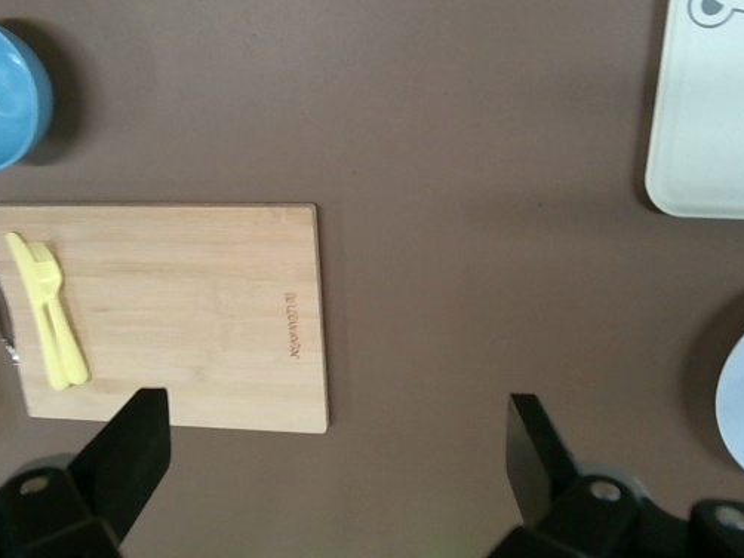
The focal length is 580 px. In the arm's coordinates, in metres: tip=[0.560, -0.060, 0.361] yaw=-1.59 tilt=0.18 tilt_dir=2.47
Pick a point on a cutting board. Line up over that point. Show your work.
Cutting board: pixel (194, 302)
Going straight down, the gripper lands at: (408, 183)
Gap right in the picture: about -0.207 m
Gap up in the picture: about -0.116 m
Picture right, in the arm's axes = (cos(yaw), sin(yaw)) = (cos(-1.59), sin(-1.59)) = (-0.019, -1.000)
Picture up, in the arm's axes = (-sin(yaw), cos(yaw)) = (1.000, -0.019)
Move = gap right * picture right + gap up * picture up = -0.207 * (-0.019, -1.000) + (-0.116) * (1.000, -0.019) = (-0.112, 0.209) m
Goal = tip + move = (0.560, -0.060) + (-0.112, 0.209) = (0.448, 0.149) m
Length of the move = sqrt((-0.112)^2 + 0.209^2) = 0.237 m
Lined up already (within 0.02 m)? 0.237 >= 0.02, so no
